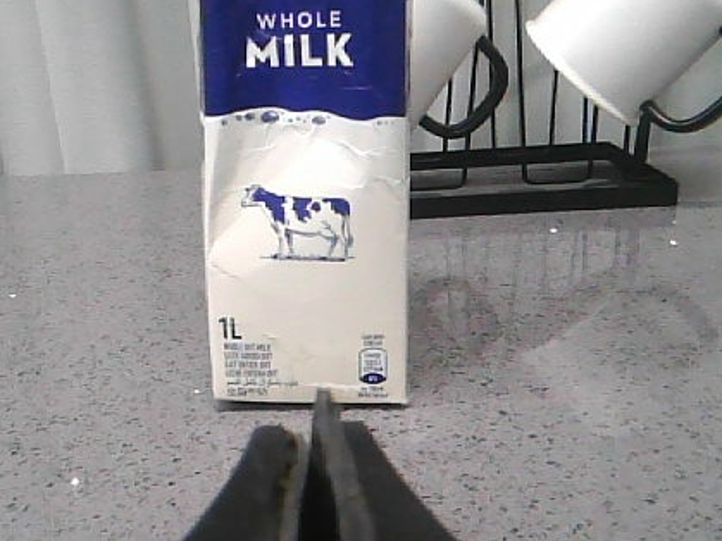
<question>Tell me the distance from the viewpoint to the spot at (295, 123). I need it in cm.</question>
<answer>Roughly 28 centimetres from the viewpoint.</answer>
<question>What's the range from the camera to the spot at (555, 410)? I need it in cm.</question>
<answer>I'd say 32 centimetres.</answer>
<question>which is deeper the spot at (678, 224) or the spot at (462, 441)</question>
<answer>The more distant is the spot at (678, 224).</answer>
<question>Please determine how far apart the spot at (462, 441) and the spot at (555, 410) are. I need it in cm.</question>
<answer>About 4 centimetres.</answer>
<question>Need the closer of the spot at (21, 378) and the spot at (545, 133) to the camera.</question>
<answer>The spot at (21, 378) is closer.</answer>
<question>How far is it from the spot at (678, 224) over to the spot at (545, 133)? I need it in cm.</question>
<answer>19 centimetres</answer>
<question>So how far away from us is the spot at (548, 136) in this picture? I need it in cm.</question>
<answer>Estimated at 68 centimetres.</answer>
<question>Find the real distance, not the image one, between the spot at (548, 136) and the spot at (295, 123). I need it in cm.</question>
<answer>I get 44 centimetres.</answer>
